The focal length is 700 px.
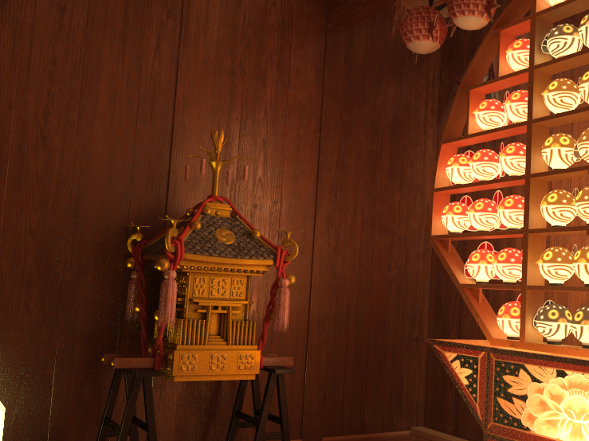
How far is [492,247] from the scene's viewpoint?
3.03 metres

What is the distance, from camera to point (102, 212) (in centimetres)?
334

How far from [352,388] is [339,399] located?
0.32 ft

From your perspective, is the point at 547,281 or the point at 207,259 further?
the point at 547,281

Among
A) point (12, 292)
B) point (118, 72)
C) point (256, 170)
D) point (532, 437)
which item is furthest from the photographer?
point (256, 170)

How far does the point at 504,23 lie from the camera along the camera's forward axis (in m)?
2.97

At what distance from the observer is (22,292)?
3.18 m

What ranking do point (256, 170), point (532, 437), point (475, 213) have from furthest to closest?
point (256, 170), point (475, 213), point (532, 437)

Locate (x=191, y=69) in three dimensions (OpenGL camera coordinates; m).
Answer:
(-0.50, 0.74, -3.57)

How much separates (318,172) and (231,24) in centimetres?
88

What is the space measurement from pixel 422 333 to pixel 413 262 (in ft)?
1.40

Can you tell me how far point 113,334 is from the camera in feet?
10.9

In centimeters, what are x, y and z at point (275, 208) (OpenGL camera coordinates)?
(-10, 6, -374)

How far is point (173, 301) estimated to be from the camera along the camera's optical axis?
9.39ft

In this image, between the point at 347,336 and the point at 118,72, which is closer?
the point at 118,72

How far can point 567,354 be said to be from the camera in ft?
8.00

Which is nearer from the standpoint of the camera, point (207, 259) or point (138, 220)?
point (207, 259)

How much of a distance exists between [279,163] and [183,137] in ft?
1.72

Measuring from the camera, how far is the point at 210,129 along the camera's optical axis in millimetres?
3600

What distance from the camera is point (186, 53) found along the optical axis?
3.56 metres

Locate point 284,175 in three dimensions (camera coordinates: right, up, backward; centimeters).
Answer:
(-5, 24, -377)

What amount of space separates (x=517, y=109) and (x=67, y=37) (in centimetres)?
202

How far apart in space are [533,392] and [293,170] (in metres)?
1.85
